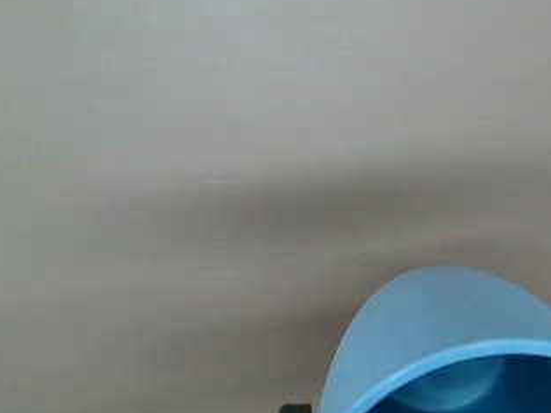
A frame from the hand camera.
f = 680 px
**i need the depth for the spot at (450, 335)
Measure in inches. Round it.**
5 inches

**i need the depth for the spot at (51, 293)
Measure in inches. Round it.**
13 inches

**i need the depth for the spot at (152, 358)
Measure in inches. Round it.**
13 inches

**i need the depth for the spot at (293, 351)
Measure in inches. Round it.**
13 inches

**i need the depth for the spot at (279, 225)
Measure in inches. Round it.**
12 inches

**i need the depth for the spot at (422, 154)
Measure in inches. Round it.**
12 inches

